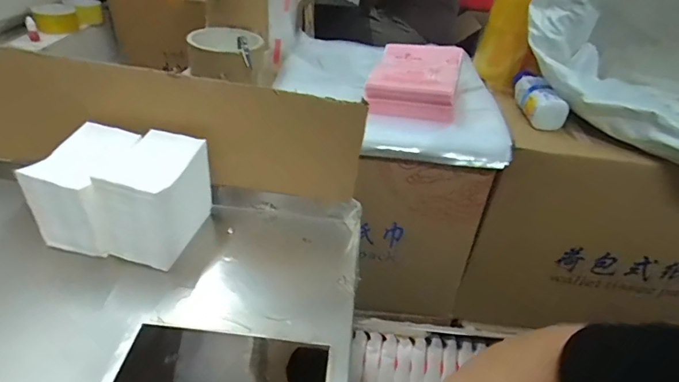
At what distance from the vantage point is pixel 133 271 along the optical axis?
0.445 metres

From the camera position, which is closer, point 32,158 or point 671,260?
point 32,158

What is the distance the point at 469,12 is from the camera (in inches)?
77.65

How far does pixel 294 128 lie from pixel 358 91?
9.66 inches

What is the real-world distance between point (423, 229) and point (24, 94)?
21.38 inches

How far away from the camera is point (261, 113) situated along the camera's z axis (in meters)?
0.467

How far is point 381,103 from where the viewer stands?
24.26 inches

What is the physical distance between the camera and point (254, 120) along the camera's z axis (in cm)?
47.5

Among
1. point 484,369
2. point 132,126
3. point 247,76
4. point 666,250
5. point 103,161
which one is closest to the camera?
point 484,369

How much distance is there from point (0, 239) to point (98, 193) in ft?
0.502

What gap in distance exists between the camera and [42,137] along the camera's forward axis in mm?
488

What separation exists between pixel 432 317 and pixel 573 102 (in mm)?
450

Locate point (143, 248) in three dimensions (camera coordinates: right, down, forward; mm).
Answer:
(-195, 57, 424)

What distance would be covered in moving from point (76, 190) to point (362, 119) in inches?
11.12

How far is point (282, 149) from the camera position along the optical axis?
0.498 metres

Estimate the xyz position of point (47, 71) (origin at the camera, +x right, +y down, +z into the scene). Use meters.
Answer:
(-0.302, -0.123, 0.439)

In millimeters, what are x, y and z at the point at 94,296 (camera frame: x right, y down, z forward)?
(-249, 107, 431)

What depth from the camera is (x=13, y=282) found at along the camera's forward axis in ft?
1.385

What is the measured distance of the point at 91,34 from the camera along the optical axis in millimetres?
1096

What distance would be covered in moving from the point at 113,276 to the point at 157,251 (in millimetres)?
61

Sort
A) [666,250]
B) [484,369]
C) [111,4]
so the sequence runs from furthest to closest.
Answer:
[111,4]
[666,250]
[484,369]

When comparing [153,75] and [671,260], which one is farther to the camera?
[671,260]

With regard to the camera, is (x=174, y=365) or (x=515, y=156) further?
(x=515, y=156)
